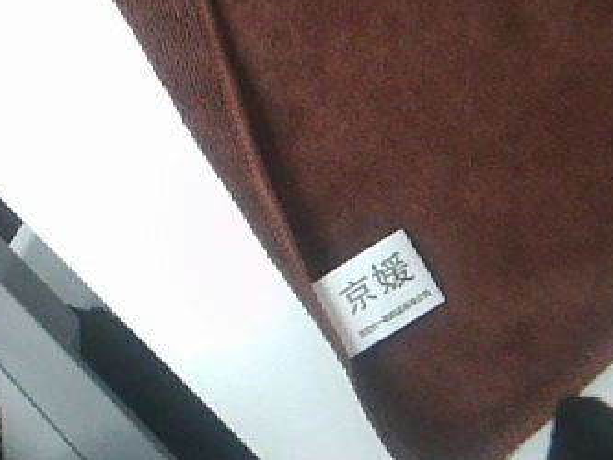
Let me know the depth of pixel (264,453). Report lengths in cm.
Estimated at 28.4 centimetres.
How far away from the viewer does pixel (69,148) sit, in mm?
It's about 296 millimetres away.
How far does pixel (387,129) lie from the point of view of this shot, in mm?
Around 255 millimetres.
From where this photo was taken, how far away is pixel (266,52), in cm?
Approximately 26.2 centimetres.
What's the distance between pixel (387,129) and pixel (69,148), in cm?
Estimated: 10.8 centimetres.
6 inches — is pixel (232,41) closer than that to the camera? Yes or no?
no
